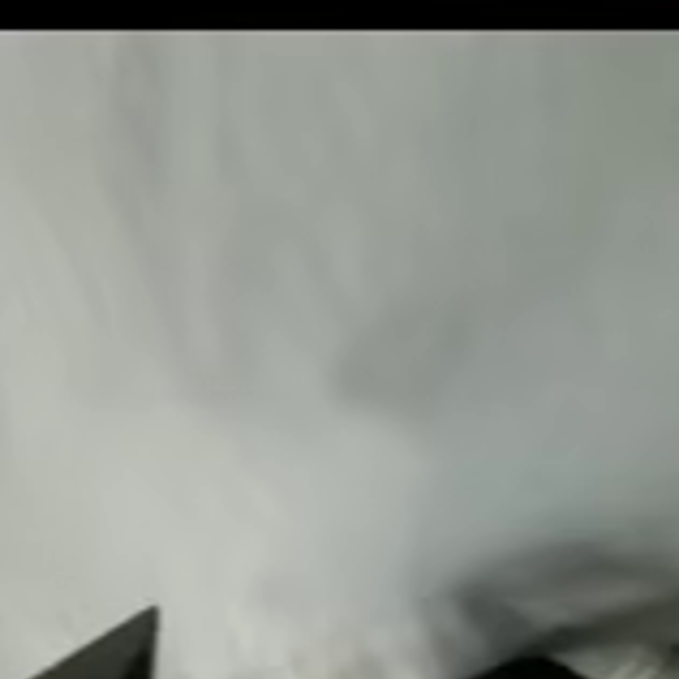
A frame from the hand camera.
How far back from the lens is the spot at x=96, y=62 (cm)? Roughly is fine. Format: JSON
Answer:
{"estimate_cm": 16}
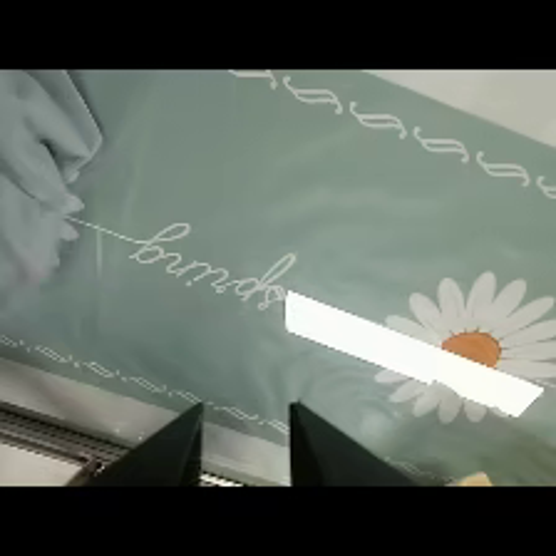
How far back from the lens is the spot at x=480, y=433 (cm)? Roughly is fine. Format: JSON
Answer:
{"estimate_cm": 41}
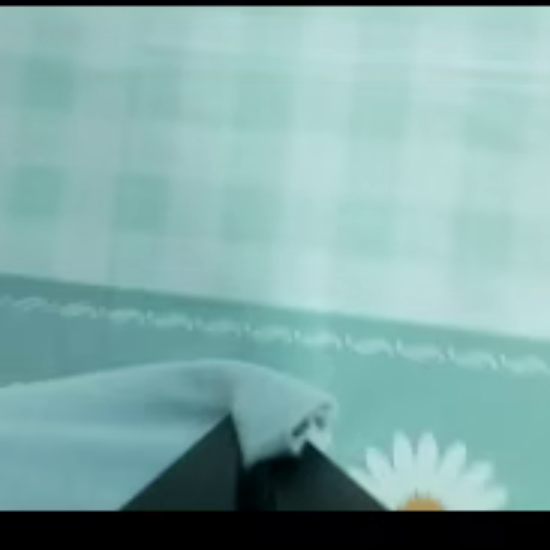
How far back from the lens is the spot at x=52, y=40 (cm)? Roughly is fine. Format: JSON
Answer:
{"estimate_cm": 51}
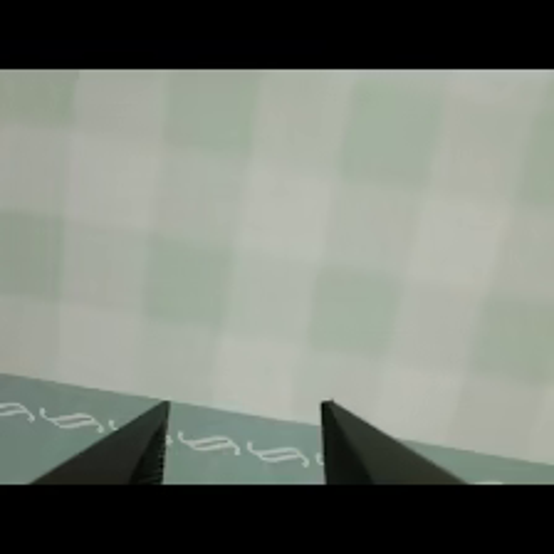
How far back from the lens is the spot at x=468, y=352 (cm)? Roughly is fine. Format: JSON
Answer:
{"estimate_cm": 28}
